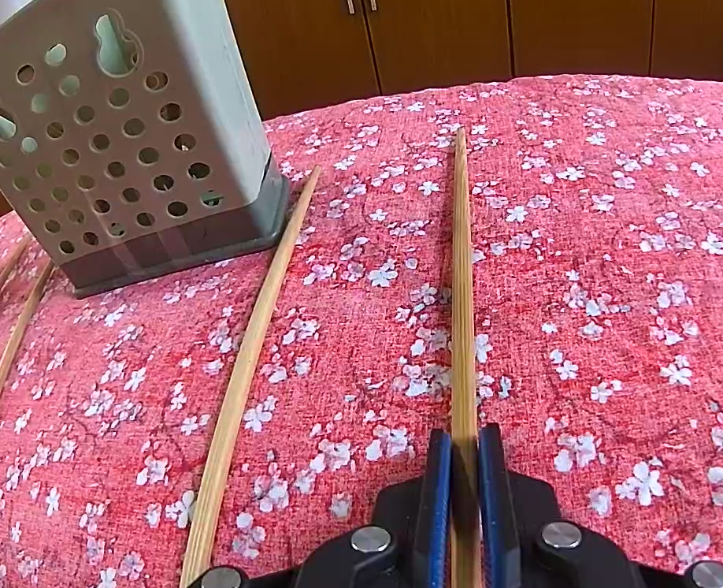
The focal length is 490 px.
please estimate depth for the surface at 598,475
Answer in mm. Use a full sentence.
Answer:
Along the camera's viewing axis, the surface at 598,475 is 109 mm out.
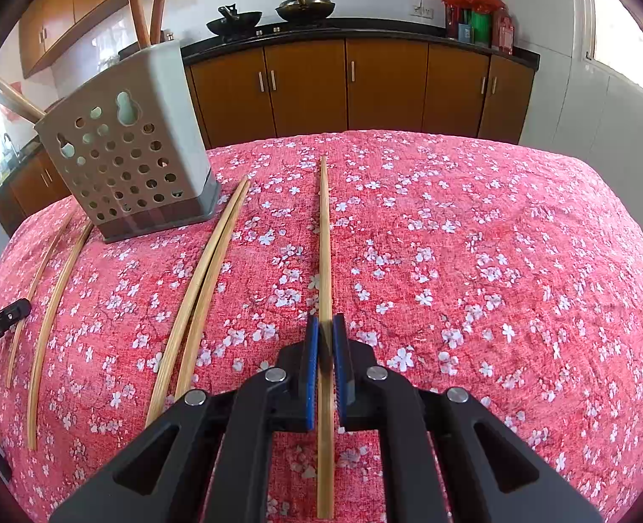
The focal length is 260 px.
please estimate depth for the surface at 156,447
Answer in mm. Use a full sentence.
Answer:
Along the camera's viewing axis, the surface at 156,447 is 44 mm out.
